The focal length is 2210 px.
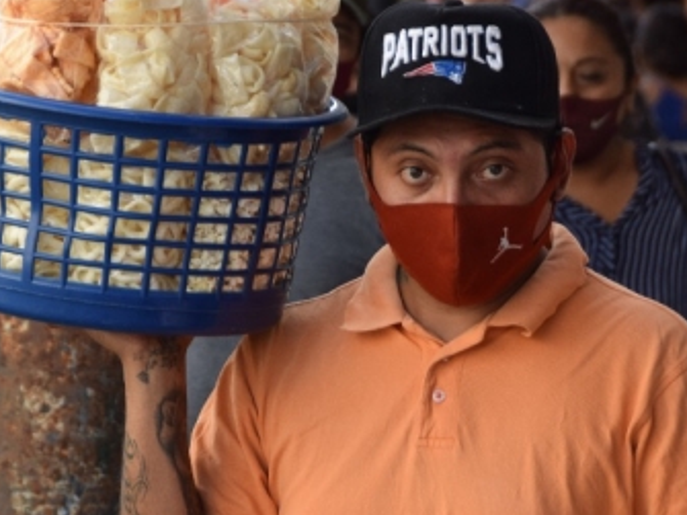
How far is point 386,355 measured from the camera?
2.61 meters

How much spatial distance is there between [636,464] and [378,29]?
1.94 ft

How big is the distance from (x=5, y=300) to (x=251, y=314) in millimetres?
289

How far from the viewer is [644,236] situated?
421cm

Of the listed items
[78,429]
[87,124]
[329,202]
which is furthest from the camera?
[329,202]

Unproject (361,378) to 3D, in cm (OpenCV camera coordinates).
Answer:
(2, 14, 261)

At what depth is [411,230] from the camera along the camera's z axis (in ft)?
8.39

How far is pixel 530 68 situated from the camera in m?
2.54

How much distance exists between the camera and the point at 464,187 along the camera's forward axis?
2537 mm

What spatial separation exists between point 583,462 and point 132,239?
0.57 meters

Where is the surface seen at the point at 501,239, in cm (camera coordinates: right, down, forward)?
(18, -2, 255)

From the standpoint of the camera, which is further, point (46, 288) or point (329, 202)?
point (329, 202)

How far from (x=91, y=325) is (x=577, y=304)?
1.91 ft

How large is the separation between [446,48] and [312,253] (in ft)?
5.29

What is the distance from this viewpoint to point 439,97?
251 centimetres

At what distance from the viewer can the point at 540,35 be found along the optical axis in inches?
101

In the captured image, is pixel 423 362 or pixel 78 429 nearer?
pixel 423 362

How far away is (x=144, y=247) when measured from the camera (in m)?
2.41

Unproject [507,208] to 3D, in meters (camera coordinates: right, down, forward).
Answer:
(0.19, -0.06, 2.54)

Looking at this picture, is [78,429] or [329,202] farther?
[329,202]

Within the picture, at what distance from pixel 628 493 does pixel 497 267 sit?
0.97 ft

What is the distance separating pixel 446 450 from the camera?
8.27 feet

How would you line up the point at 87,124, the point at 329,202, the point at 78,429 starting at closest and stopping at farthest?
the point at 87,124 < the point at 78,429 < the point at 329,202
